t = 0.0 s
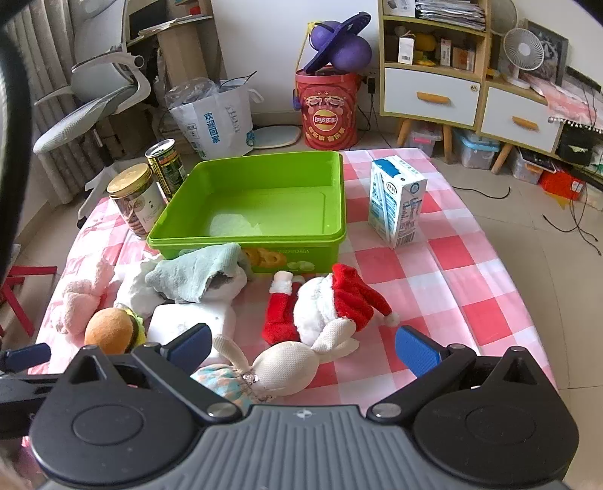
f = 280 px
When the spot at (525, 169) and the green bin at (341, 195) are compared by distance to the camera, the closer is the green bin at (341, 195).
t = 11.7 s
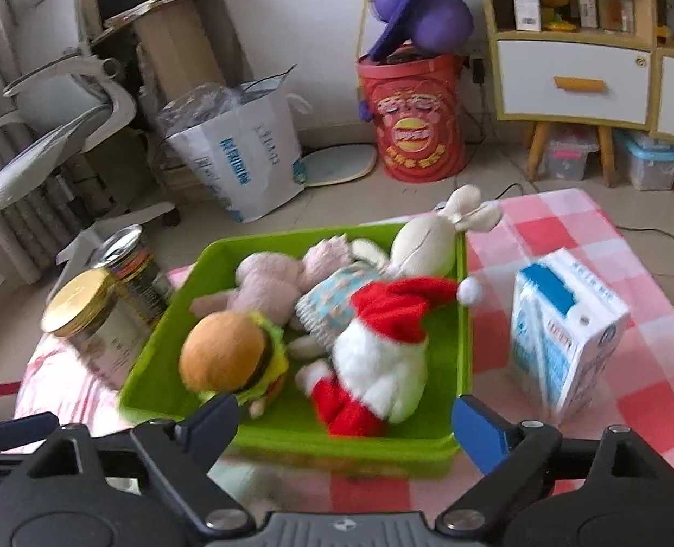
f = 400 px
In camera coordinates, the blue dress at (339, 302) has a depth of 304 mm.
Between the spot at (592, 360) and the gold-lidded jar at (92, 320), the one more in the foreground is the spot at (592, 360).
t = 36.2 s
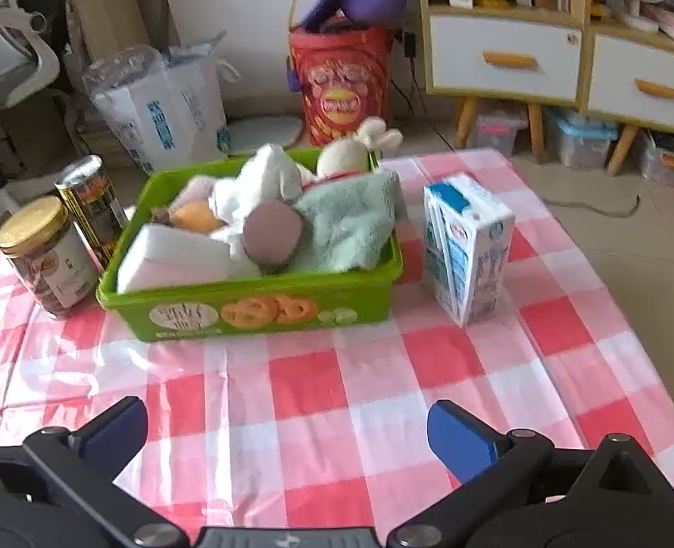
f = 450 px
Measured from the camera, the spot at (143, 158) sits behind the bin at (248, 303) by 795 mm.
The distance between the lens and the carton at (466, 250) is 313 mm.
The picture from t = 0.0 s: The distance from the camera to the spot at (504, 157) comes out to 893 mm.
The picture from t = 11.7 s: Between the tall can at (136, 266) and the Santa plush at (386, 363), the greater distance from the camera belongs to the tall can.
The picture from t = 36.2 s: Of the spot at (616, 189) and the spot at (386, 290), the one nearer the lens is the spot at (386, 290).
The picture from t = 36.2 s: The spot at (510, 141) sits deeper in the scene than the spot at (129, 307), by 755 mm.
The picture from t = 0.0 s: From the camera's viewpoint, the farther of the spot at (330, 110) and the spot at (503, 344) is the spot at (330, 110).
